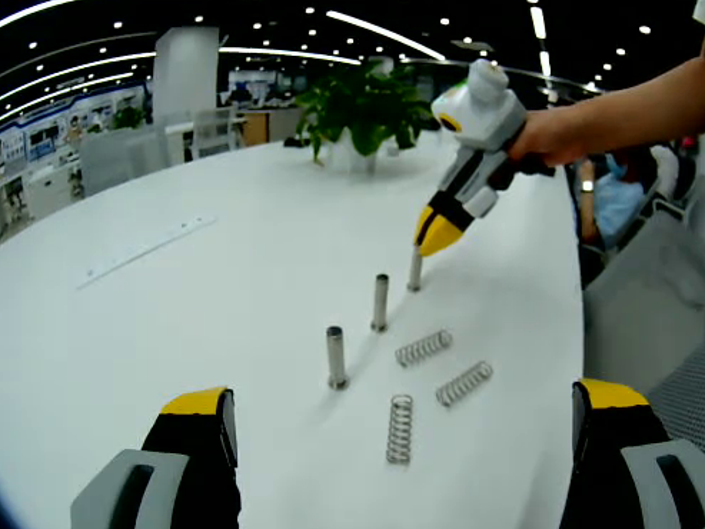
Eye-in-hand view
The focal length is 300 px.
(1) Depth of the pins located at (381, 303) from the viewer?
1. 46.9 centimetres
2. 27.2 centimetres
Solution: 2. 27.2 centimetres
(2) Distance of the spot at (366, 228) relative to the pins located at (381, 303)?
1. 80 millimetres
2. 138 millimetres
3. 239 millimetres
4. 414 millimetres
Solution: 3. 239 millimetres
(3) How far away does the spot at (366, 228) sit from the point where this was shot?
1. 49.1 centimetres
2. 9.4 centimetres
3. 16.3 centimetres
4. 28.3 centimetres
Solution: 1. 49.1 centimetres
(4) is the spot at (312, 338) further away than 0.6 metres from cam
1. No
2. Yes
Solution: 1. No
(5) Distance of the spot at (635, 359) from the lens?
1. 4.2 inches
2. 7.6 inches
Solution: 2. 7.6 inches
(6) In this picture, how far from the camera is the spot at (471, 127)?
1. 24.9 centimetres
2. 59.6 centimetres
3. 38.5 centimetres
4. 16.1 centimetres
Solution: 1. 24.9 centimetres
